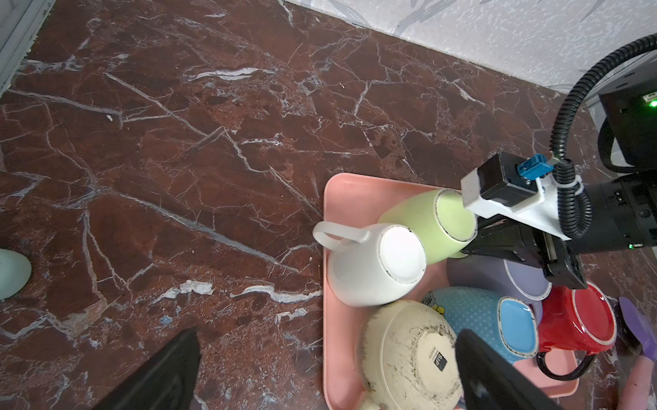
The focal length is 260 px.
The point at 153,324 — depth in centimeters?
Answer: 25.2 cm
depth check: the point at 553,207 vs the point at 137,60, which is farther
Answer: the point at 137,60
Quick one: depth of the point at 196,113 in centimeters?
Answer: 33.7 cm
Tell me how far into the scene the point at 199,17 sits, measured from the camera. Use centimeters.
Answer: 38.8 cm
